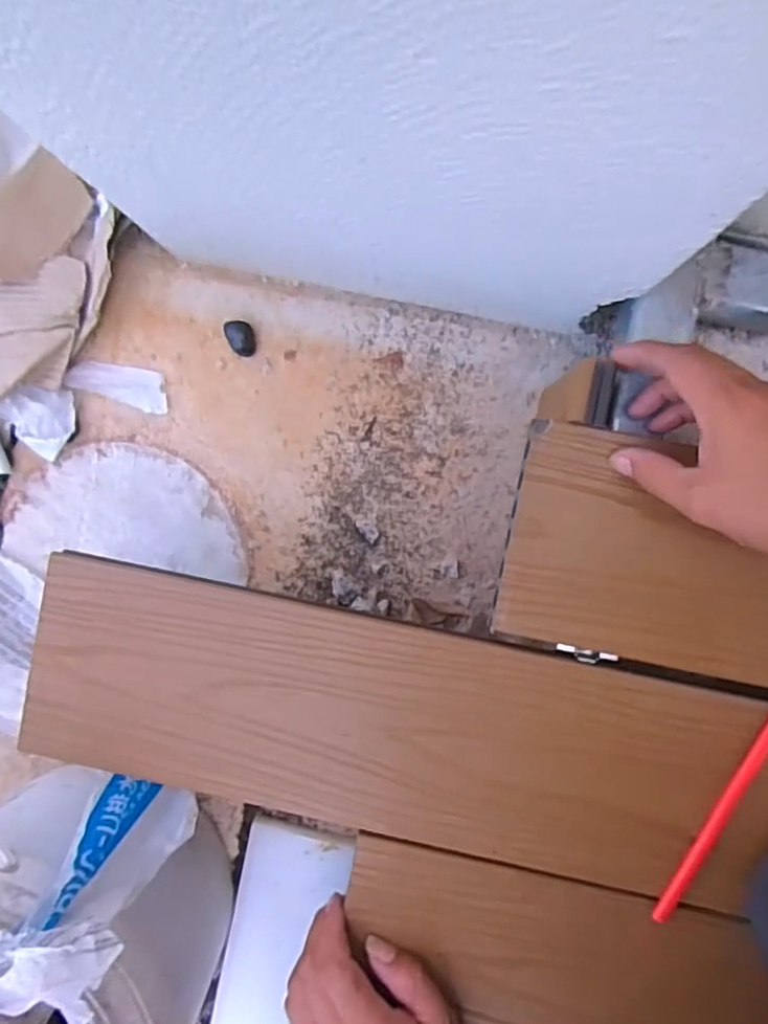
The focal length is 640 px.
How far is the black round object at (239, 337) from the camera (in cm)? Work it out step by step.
Endpoints: (239, 320), (240, 357)
True size ≈ 3.1 cm
Size in pixels = √((240 - 239)² + (357 - 320)²) = 37 px
Depth = focal length · true size / size in pixels = 640 · 3.1 / 37 = 53.6 cm
